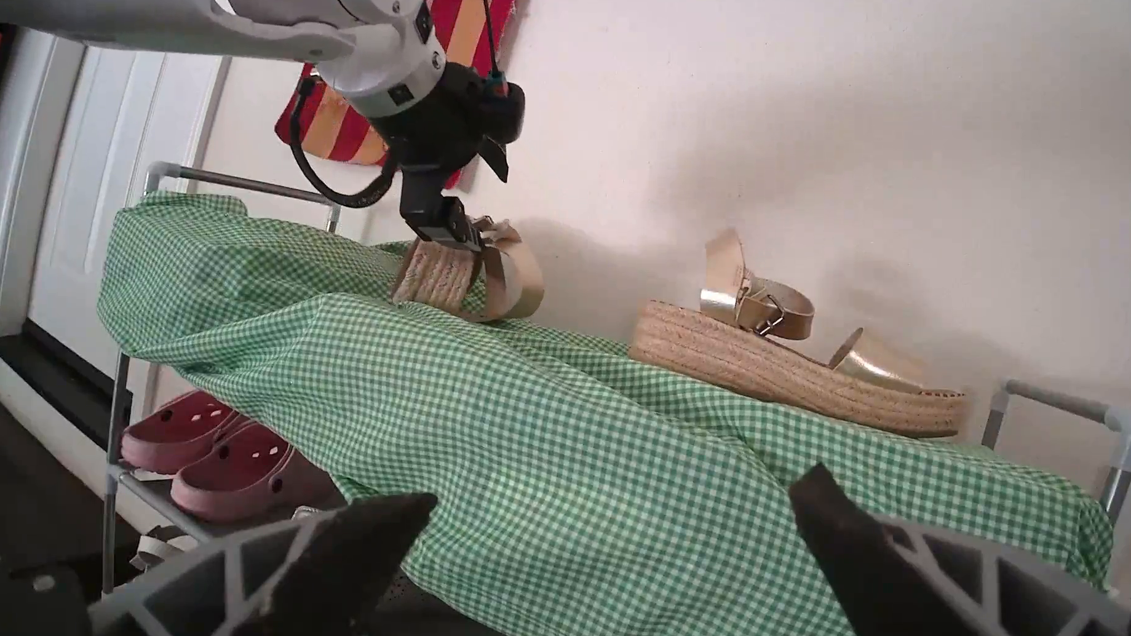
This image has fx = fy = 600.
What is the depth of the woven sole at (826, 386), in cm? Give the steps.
Real size ≈ 24.3 cm
Endpoints: (635, 327), (961, 428)
Size in the image = √((961 - 635)² + (428 - 327)²) = 341 px
Distance from the camera = focal length · real size / size in the image = 600 · 24.3 / 341 = 42.8 cm
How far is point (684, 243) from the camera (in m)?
0.692
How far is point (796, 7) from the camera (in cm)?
65.0
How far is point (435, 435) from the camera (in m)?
0.370
